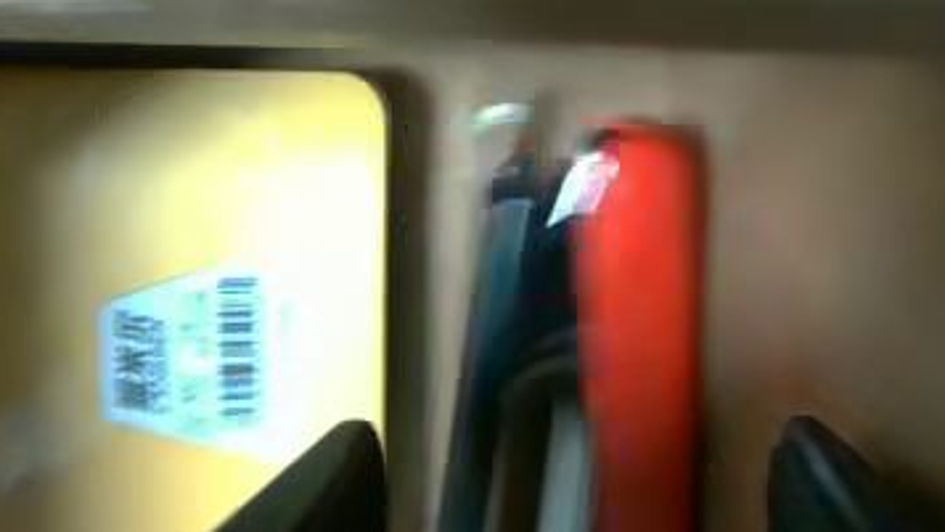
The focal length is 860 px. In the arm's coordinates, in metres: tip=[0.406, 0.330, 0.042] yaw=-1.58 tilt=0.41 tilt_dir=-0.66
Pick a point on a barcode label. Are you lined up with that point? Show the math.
Barcode label: at (191, 355)
Where the gripper would land: (508, 378)
Error right in the picture: about -0.045 m
Error up in the picture: about 0.007 m
Picture right, in the arm's axes = (cos(yaw), sin(yaw)) = (cos(-1.58), sin(-1.58)) = (-0.009, -1.000)
Picture up, in the arm's axes = (-sin(yaw), cos(yaw)) = (1.000, -0.009)
Move = error right * picture right + error up * picture up = -0.045 * (-0.009, -1.000) + 0.007 * (1.000, -0.009) = (0.007, 0.045) m
New position = tip + move = (0.406, 0.330) + (0.007, 0.045) = (0.413, 0.375) m
Distance to move = sqrt(0.007^2 + 0.045^2) = 0.046 m
Lined up (within 0.02 m)? 0.046 >= 0.02, so no
